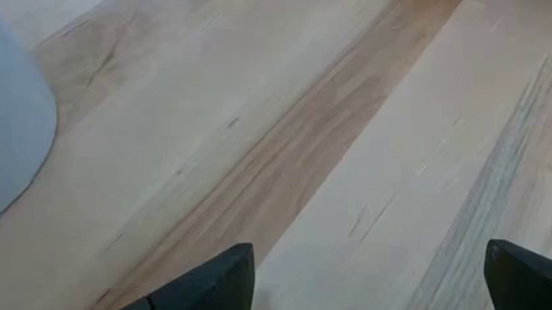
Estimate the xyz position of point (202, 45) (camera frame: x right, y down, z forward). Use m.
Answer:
(-0.028, -0.044, 0.178)

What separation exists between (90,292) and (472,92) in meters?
0.15

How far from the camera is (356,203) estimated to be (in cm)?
13.4

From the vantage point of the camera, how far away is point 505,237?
0.12 metres

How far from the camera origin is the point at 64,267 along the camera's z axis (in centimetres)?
13.0

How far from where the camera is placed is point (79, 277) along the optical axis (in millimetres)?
128

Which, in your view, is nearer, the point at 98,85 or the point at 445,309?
the point at 445,309

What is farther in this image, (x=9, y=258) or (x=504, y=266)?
(x=9, y=258)

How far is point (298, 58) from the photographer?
0.559ft

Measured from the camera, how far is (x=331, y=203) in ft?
0.44

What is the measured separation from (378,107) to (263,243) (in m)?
0.07

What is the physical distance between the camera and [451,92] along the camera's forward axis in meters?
0.16

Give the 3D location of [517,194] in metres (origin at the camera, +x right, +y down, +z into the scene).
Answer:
(0.080, 0.013, 0.131)

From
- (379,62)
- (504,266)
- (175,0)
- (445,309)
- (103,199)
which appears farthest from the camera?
(175,0)

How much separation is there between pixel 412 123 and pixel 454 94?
22 mm

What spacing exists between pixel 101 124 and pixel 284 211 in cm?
7.4

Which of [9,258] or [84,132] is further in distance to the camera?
[84,132]

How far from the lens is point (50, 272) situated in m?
0.13

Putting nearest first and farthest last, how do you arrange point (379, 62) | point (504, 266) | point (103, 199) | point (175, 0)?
point (504, 266) < point (103, 199) < point (379, 62) < point (175, 0)

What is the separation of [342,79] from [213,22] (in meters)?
0.06

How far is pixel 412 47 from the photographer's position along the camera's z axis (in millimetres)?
170

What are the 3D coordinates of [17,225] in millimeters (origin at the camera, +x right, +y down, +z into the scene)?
(-78, 22, 139)
